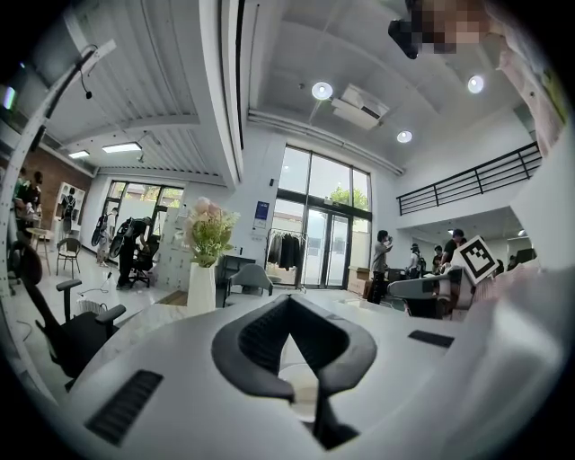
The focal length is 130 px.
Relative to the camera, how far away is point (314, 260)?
388.3 centimetres

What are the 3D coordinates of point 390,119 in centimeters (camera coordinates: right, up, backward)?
(359.0, 384.4, -326.7)

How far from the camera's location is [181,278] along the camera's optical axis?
7.708 ft

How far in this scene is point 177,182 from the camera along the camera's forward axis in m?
3.064

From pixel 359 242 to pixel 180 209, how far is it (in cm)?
527.1

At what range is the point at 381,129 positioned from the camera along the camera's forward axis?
378.6cm

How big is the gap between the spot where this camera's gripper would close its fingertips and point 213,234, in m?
0.234

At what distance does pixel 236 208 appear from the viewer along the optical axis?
3260mm

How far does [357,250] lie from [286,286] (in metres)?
2.641

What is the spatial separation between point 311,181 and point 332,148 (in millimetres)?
1525

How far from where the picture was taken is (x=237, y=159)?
2.508 m

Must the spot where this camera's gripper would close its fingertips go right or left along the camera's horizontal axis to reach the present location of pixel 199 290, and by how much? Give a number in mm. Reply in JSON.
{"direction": "left", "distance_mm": 220}

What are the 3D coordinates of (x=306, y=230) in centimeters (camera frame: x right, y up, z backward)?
(57.1, -1.0, -391.8)

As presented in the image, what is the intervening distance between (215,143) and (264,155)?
2219 mm

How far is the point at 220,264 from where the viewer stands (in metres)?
2.738

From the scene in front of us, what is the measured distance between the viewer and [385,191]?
461.8 cm

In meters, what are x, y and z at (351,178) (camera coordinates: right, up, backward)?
(2.411, 1.938, -4.629)

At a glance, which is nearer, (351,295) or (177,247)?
(177,247)

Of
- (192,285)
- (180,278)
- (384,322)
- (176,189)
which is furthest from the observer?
(176,189)

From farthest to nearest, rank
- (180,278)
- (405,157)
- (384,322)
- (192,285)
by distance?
1. (405,157)
2. (180,278)
3. (384,322)
4. (192,285)

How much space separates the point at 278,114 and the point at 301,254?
4625 millimetres

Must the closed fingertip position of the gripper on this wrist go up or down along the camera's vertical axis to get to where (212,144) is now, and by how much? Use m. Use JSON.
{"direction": "up", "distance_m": 1.336}

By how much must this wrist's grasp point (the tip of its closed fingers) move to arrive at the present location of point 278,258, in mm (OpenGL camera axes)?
(-217, -597, -2975)

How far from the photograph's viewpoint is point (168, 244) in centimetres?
239.9

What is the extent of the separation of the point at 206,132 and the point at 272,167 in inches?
93.31

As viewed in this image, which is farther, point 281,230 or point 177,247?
point 281,230

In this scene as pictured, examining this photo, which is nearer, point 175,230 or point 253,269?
point 253,269
